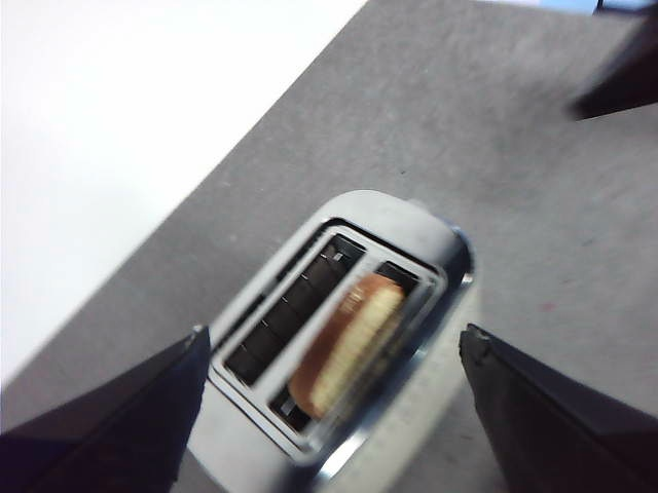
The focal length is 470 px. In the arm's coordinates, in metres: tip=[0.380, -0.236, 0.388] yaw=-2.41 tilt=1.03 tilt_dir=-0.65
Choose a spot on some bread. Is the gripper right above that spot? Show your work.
Bread: at (350, 344)
Going straight down, the gripper lands: below the picture
Offset right in the picture ≈ -0.042 m
Offset up in the picture ≈ 0.076 m
Picture right, in the arm's axes = (cos(yaw), sin(yaw)) = (cos(-2.41), sin(-2.41)) = (-0.744, -0.668)
Picture up, in the arm's axes = (-sin(yaw), cos(yaw)) = (0.668, -0.744)
Move = offset right × picture right + offset up × picture up = -0.042 × (-0.744, -0.668) + 0.076 × (0.668, -0.744) = (0.082, -0.028) m
Goal = tip + move = (0.380, -0.236) + (0.082, -0.028) = (0.462, -0.264) m
Distance to move = √(0.082² + (-0.028)²) = 0.087 m
Lined up (within 0.02 m)? 0.087 ≥ 0.02, so no
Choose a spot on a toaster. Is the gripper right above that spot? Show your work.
Toaster: at (411, 221)
Going straight down, the gripper lands: below the picture
Offset right in the picture ≈ 0.007 m
Offset up in the picture ≈ 0.184 m
Picture right, in the arm's axes = (cos(yaw), sin(yaw)) = (cos(-2.41), sin(-2.41)) = (-0.744, -0.668)
Picture up, in the arm's axes = (-sin(yaw), cos(yaw)) = (0.668, -0.744)
Move = offset right × picture right + offset up × picture up = 0.007 × (-0.744, -0.668) + 0.184 × (0.668, -0.744) = (0.118, -0.142) m
Goal = tip + move = (0.380, -0.236) + (0.118, -0.142) = (0.498, -0.378) m
Distance to move = √(0.118² + (-0.142)²) = 0.185 m
Lined up (within 0.02 m)? 0.185 ≥ 0.02, so no
